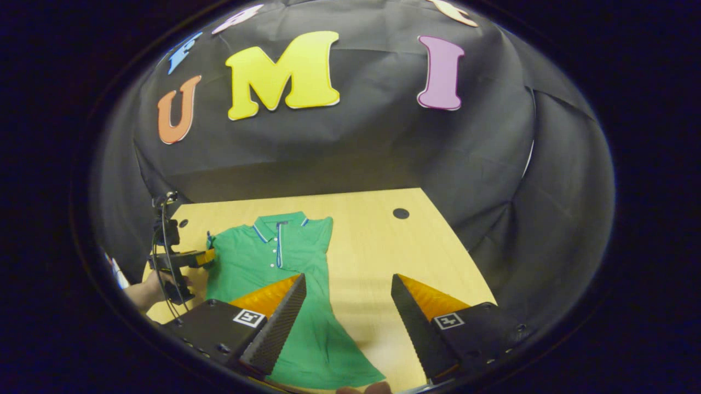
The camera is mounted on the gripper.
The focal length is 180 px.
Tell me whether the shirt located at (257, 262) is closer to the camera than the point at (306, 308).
No.
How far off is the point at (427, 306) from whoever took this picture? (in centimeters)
Roughly 8.3 cm.
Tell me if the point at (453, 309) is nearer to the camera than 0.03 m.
No.
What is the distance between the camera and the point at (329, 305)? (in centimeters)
Roughly 29.6 cm.
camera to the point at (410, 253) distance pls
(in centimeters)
Roughly 41.2 cm.
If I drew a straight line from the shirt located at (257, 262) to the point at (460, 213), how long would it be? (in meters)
Roughly 0.721 m.
